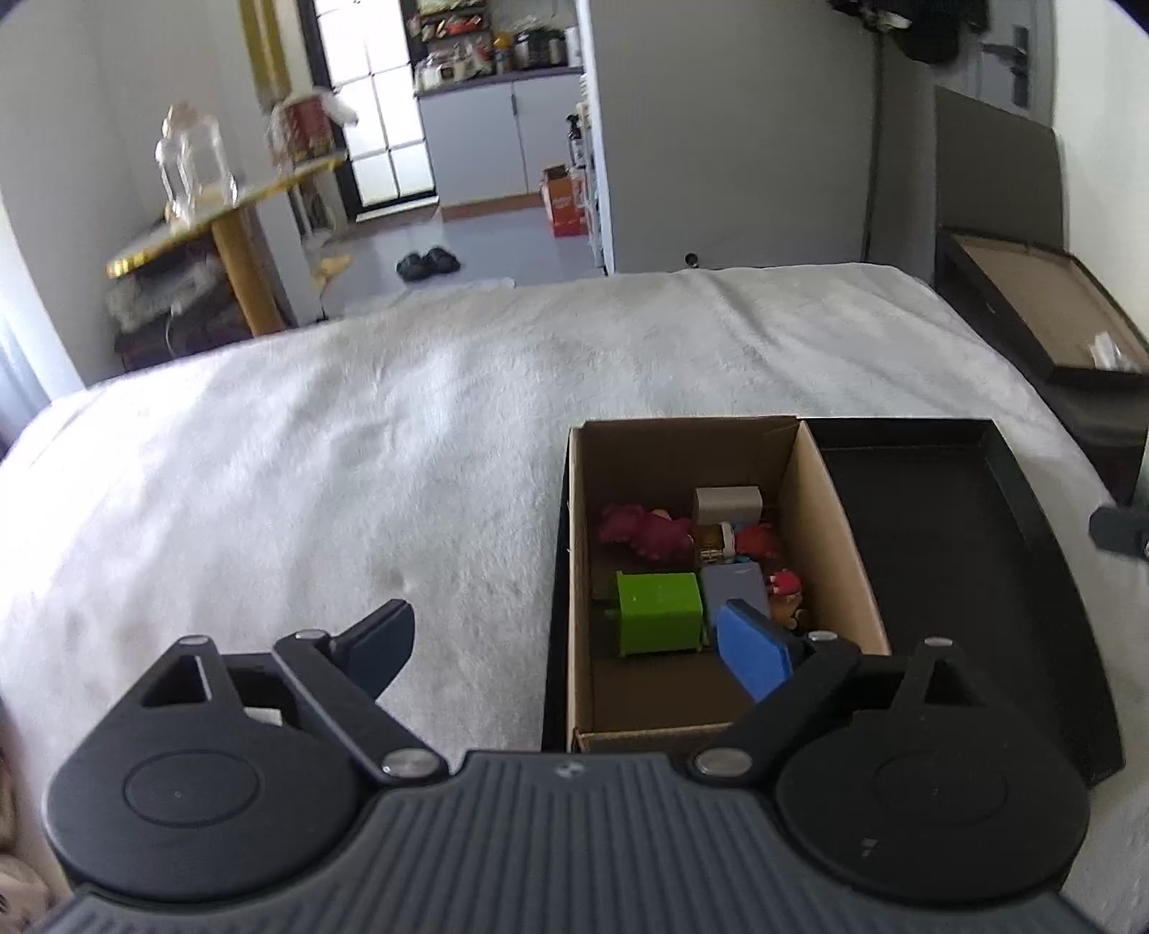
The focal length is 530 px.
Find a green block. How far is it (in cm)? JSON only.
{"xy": [660, 608], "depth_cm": 26.9}
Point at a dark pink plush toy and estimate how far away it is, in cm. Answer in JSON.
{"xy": [656, 537], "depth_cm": 31.6}
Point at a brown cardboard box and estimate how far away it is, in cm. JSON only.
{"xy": [668, 702], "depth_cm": 26.9}
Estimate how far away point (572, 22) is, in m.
1.953
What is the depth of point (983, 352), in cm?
47.2
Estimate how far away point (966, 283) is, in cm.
59.1
